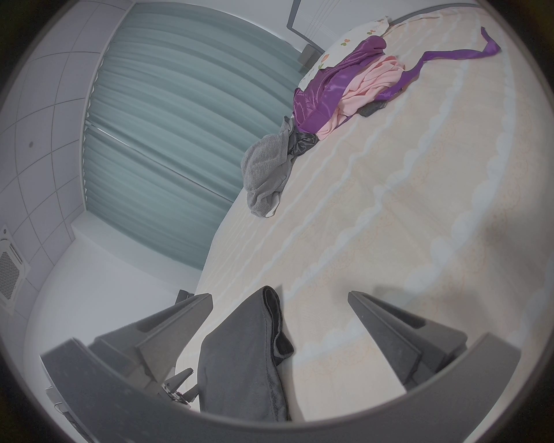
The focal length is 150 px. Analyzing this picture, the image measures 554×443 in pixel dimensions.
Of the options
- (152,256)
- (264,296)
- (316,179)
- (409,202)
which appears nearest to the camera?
(409,202)

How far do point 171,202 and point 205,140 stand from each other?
0.895 metres

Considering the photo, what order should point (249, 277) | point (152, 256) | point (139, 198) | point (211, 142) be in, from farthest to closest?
point (152, 256) → point (139, 198) → point (211, 142) → point (249, 277)

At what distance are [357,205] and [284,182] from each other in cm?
25.5

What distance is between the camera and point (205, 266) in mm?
1073

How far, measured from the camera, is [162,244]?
2041mm

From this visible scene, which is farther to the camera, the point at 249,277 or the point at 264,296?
the point at 249,277

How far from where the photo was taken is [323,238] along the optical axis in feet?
0.575

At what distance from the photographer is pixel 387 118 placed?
0.153 m

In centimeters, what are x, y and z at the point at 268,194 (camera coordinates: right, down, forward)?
(-1.9, -6.4, 35.3)

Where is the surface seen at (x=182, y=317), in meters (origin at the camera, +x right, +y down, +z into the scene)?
(-0.046, 0.047, 0.058)

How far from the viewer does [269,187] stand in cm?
36.6

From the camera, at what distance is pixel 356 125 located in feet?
0.696

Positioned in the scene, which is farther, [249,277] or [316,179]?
[249,277]

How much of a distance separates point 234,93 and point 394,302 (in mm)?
1616

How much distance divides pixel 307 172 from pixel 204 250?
2255 millimetres

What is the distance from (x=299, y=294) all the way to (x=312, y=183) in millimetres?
183

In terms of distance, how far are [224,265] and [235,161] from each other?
3.971ft

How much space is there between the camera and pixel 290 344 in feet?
0.440

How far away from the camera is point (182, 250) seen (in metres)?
2.127

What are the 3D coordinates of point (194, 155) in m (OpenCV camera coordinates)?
(-0.845, -0.688, 1.353)

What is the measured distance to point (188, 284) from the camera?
2.176m

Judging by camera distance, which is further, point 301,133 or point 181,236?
point 181,236
